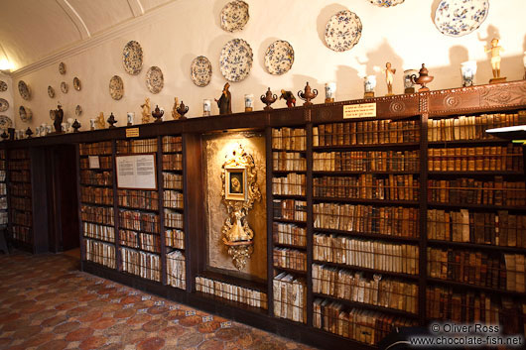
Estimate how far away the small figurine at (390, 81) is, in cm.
259.6
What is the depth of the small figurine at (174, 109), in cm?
398.2
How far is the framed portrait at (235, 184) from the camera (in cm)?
360.2
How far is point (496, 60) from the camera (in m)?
2.229
